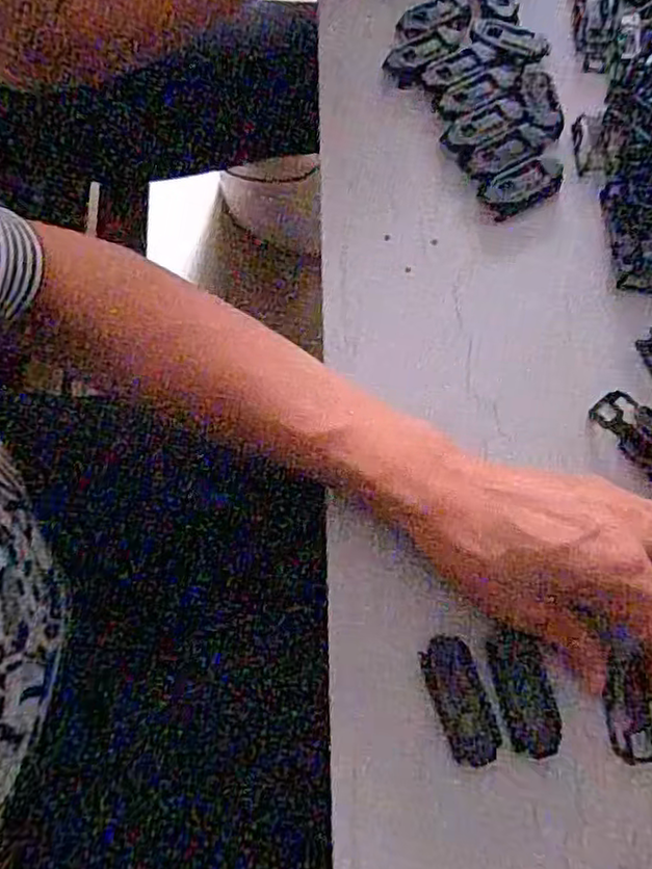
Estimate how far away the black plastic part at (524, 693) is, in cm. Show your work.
Edge pixels: (504, 626), (542, 759)
Real size ~ 5.9 cm
Apparent size = sqrt((542 - 504)**2 + (759 - 626)**2) = 138 px
Focal length ~ 680 px
Distance = focal length * real size / apparent size = 680 * 5.9 / 138 = 29.1 cm
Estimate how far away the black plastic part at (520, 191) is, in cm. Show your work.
Edge pixels: (483, 205), (563, 166)
Real size ~ 5.1 cm
Apparent size = sqrt((563 - 483)**2 + (205 - 166)**2) = 89 px
Distance = focal length * real size / apparent size = 680 * 5.1 / 89 = 39.0 cm
